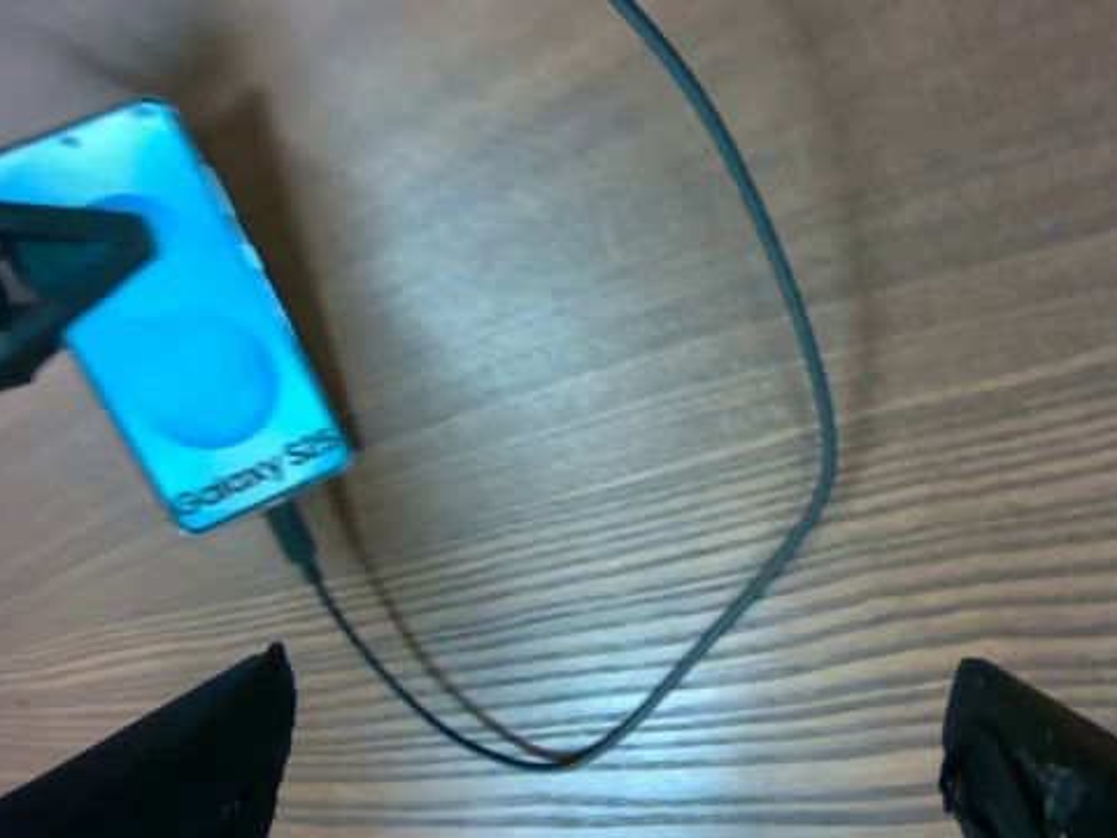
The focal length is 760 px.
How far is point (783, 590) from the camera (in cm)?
23.2
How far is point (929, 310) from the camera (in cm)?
19.7
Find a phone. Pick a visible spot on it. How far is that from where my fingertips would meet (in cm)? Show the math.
Where the fingertips would meet: pixel (617, 694), depth ≈ 9.5 cm
Phone: pixel (185, 345), depth ≈ 26.8 cm
Forward = object depth - fingertip depth = 26.8 - 9.5 = 17.3 cm
Right of the fingertips ≈ -15.5 cm
Down from the fingertips ≈ -6.0 cm
Straight-line distance = sqrt(forward^2 + right^2 + down^2) = sqrt(17.3^2 + (-15.5)^2 + (-6.0)^2) = 24.0 cm
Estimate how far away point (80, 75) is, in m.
0.314
